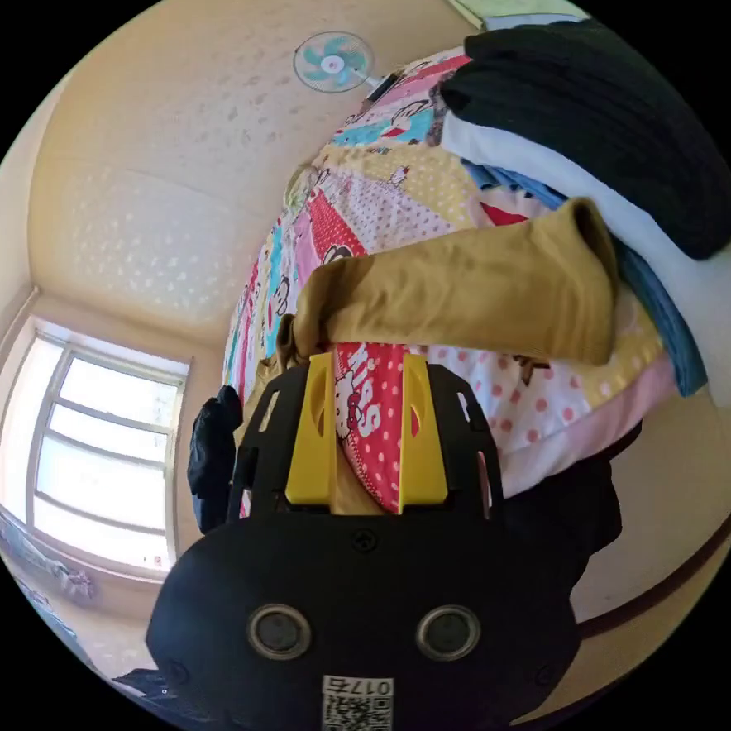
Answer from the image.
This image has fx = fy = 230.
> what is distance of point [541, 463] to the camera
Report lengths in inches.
That's 4.9 inches.
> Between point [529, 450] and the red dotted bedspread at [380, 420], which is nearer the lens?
Point [529, 450] is nearer.
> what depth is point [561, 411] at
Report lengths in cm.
Depth: 11.8 centimeters.
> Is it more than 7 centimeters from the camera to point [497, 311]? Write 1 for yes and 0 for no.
1
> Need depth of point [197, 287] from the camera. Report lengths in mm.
1512 millimeters.
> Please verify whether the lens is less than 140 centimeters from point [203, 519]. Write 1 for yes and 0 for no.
1
